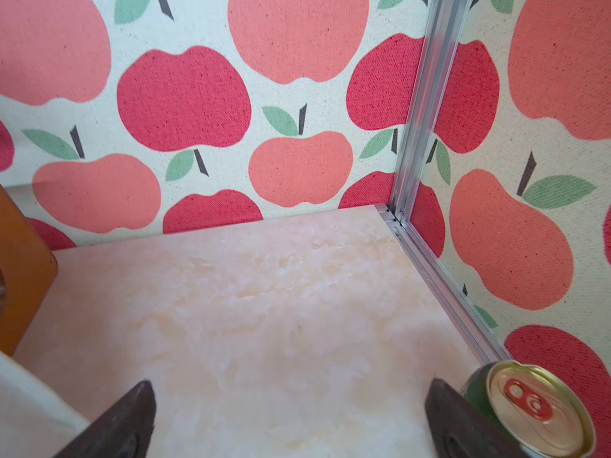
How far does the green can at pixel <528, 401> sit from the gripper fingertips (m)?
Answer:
0.176 metres
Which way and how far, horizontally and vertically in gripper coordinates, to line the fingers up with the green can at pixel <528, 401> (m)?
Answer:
right by 0.150 metres and down by 0.075 metres
